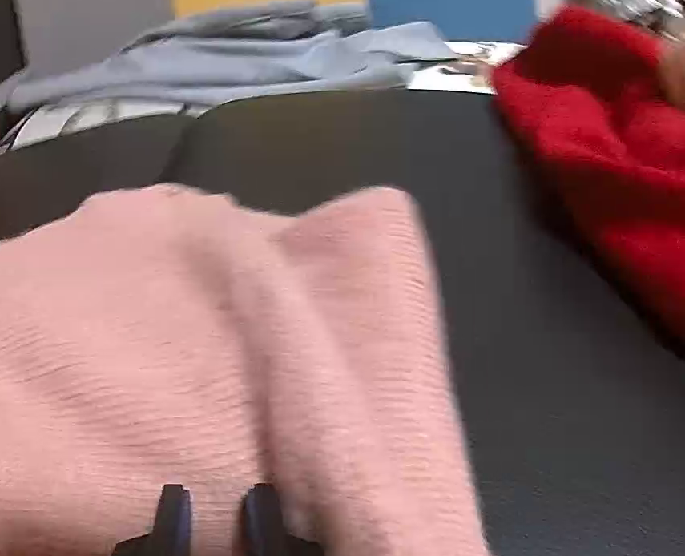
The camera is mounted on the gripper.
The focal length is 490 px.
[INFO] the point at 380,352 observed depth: 13.5 cm
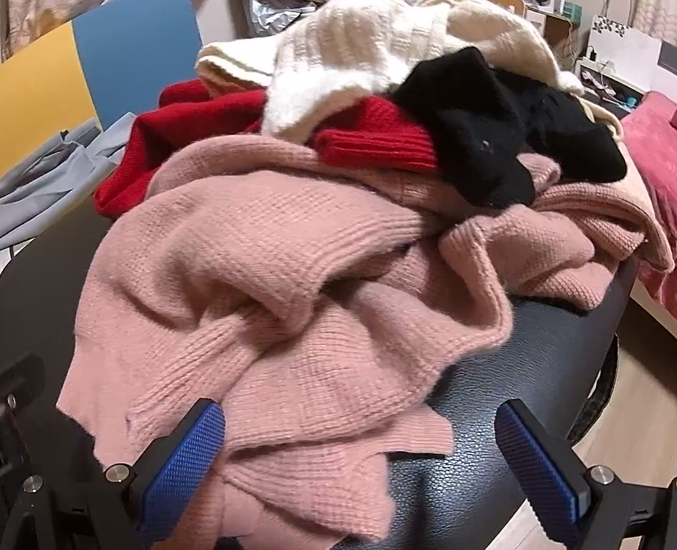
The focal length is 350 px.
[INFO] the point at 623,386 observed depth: 64.3 cm
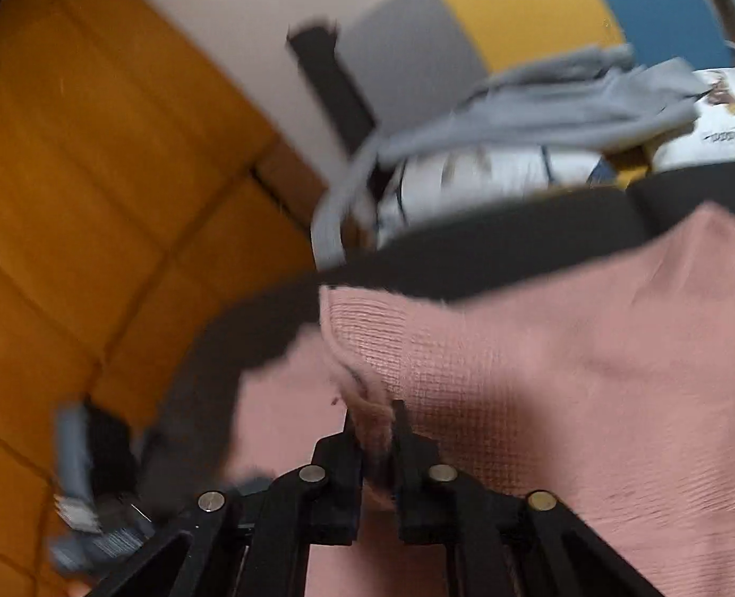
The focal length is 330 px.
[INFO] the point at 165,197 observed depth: 87.4 cm
